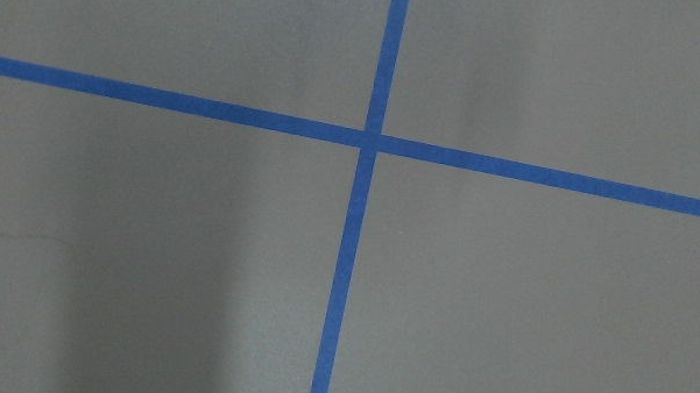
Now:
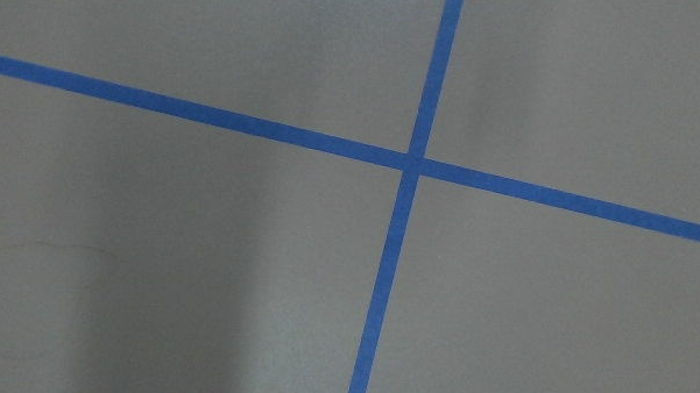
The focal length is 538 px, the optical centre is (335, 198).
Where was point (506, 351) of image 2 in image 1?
[471, 326]
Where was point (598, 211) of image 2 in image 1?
[558, 181]
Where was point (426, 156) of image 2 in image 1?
[383, 132]
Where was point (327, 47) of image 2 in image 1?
[279, 25]
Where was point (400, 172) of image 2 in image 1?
[357, 150]
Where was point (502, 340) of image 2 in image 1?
[467, 314]
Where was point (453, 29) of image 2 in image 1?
[406, 4]
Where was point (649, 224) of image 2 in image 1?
[609, 194]
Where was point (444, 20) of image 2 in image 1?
out of view
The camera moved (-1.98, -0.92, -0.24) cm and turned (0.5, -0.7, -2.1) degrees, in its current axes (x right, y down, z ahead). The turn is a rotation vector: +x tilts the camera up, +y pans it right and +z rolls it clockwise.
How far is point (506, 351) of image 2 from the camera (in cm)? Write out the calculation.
In image 1: (471, 326)
Lens distortion: small
Without the rotation = (471, 326) rotated by (-0.5, 0.7, 2.1) degrees = (473, 336)
Disparity in x = 473 - 506 = -33 px
Pixels from centre = 473 - 335 = 138 px
Depth = (focal length * move right - pixels from centre * move ahead) / disparity = (538 * (-1.98) - 138 * (-0.24)) / (-33) = (-1065.24 - (-33.12)) / (-33) = -1032.12 / (-33) = 31.3 cm
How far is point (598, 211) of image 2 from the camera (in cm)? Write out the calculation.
In image 1: (558, 181)
Lens distortion: small
Without the rotation = (558, 181) rotated by (-0.5, 0.7, 2.1) degrees = (566, 194)
Disparity in x = 566 - 598 = -32 px
Pixels from centre = 566 - 335 = 231 px
Depth = (focal length * move right - pixels from centre * move ahead) / disparity = (538 * (-1.98) - 231 * (-0.24)) / (-32) = (-1065.24 - (-55.44)) / (-32) = -1009.8 / (-32) = 31.6 cm
